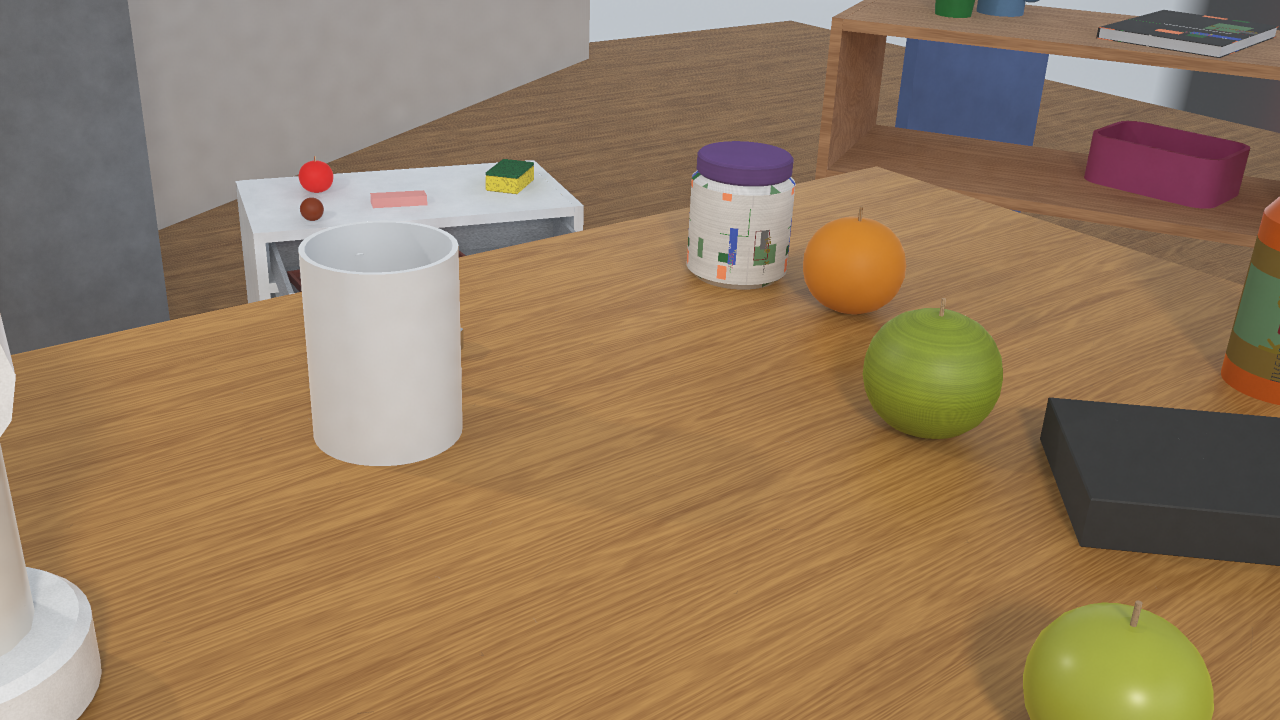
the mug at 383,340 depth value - 62.8 cm
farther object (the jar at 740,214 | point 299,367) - the jar at 740,214
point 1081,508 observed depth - 61.8 cm
